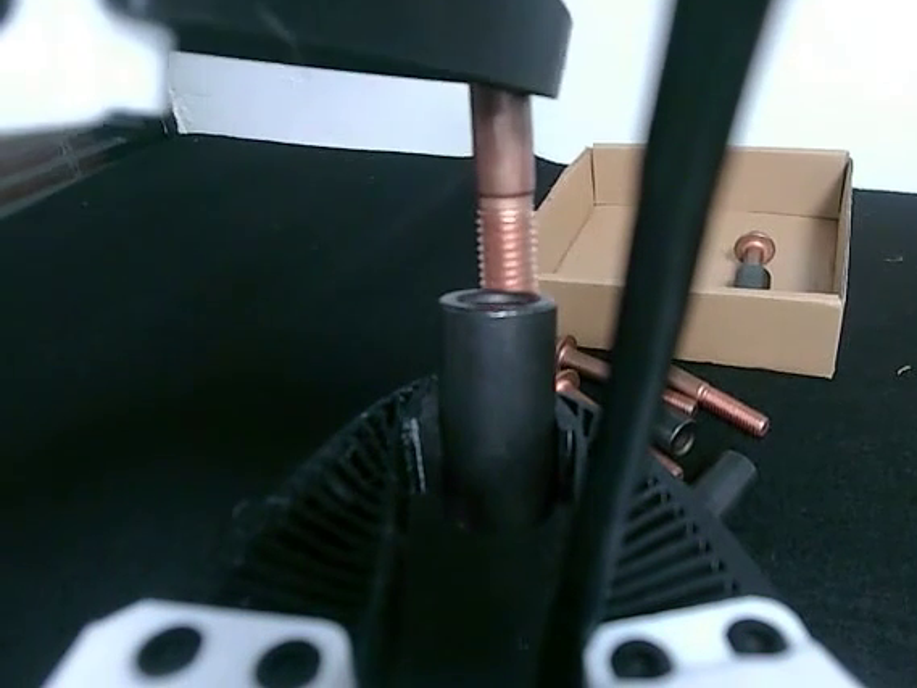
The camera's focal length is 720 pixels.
Query: If the cardboard box at [782, 192] were dragged vertically to the bottom of the photo, would the bottom-right quarter contain it? Answer in JSON.
Result: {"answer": "yes"}
Query: To remove the part of the cardboard box at [782, 192] from the shot by discarding one half, right or left, which half goes? Answer in JSON.
Result: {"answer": "right"}
